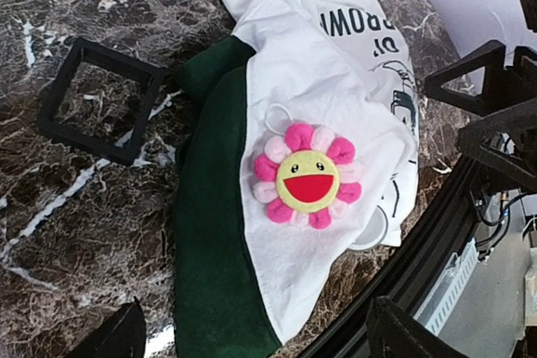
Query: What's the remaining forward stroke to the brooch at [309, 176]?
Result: 4 inches ahead.
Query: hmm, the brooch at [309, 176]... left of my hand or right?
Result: Hmm, right.
